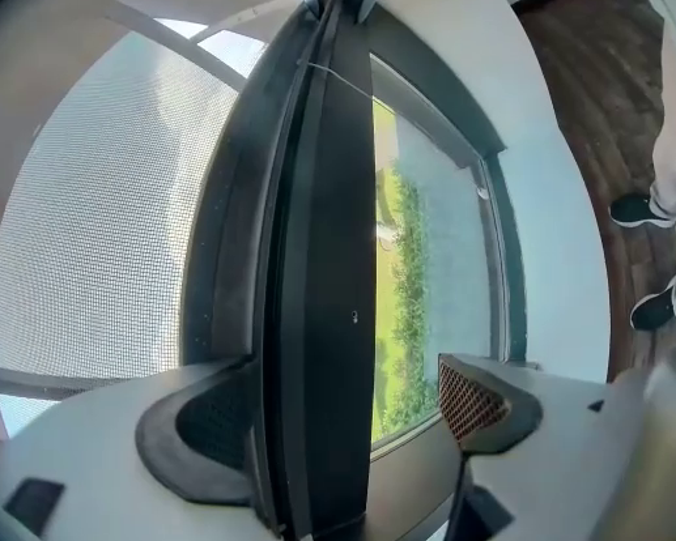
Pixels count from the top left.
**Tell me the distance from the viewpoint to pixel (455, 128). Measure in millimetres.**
Estimated at 558 millimetres.

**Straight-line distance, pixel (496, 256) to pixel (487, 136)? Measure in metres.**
I'd say 0.490 metres.

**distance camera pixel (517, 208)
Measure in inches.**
That's 23.1 inches.

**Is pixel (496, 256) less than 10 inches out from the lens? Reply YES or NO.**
NO

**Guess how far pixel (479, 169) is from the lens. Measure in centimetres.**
68.5 centimetres.

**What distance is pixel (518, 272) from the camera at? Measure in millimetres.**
Close to 577 millimetres.

